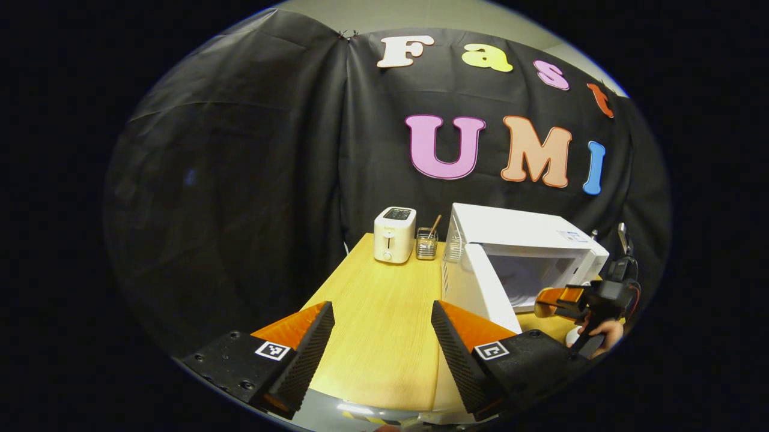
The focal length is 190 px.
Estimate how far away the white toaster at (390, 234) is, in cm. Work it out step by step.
Real size: about 13.1 cm
Edge pixels: (373, 233), (414, 236)
Apparent size = sqrt((414 - 373)^2 + (236 - 233)^2) = 41 px
Depth = focal length * real size / apparent size = 190 * 13.1 / 41 = 60.7 cm
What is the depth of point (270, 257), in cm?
52.0
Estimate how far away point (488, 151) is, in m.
0.618
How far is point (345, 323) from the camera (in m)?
0.366
